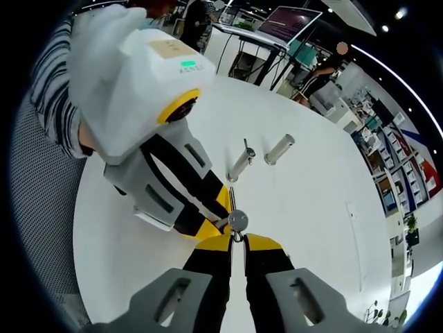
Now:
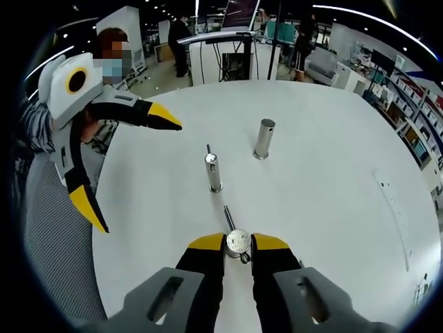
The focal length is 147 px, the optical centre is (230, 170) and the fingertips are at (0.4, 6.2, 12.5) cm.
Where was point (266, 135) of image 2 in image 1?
[284, 147]
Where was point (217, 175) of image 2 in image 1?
[244, 167]
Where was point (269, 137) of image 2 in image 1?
[285, 150]
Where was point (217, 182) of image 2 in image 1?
[239, 173]
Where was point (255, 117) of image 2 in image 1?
[269, 126]
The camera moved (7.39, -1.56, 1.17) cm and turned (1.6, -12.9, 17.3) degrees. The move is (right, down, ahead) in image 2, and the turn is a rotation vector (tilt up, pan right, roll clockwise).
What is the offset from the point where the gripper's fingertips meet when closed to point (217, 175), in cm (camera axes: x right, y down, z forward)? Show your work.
In image 1: (244, 167)
Lens distortion: small
Corrected for the turn = (244, 167) rotated by (-1.6, 12.9, -17.3) degrees = (277, 162)
Disparity in x = 277 − 217 = 60 px
Pixels from centre = 277 − 230 = 47 px
Depth = (focal length × move right − pixels from centre × move ahead) ÷ disparity = (147 × 7.39 − 47 × 1.17) ÷ 60 = (1086.33 − 54.99) ÷ 60 = 1031.34 ÷ 60 = 17.2 cm
Right of the camera = (x − centre x) × depth ÷ focal length = (217 − 230) × 17.2 ÷ 147 = -1.5 cm
Down from the camera = (y − centre y) × depth ÷ focal length = (175 − 170) × 17.2 ÷ 147 = 0.6 cm
From the fingertips = (right, down, depth) − fingertips = (-1.5, 0.6, 17.2) − (0.4, 6.2, 12.5) = (-1.9, -5.6, 4.7) cm
Between the fingers? no
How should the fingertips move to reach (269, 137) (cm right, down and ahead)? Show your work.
In image 1: (285, 150)
Lens distortion: small
Corrected for the turn = (285, 150) rotated by (-1.6, 12.9, -17.3) degrees = (317, 130)
Disparity in x = 317 − 269 = 48 px
Pixels from centre = 317 − 230 = 87 px
Depth = (focal length × move right − pixels from centre × move ahead) ÷ disparity = (147 × 7.39 − 87 × 1.17) ÷ 48 = (1086.33 − 101.79) ÷ 48 = 984.54 ÷ 48 = 20.5 cm
Right of the camera ≈ 5.7 cm
Down from the camera ≈ -4.7 cm
From the fingertips = (right, down, depth) − fingertips = (5.7, -4.7, 20.5) − (0.4, 6.2, 12.5) = (5.3, -10.9, 8.0) cm
Between the fingers? no
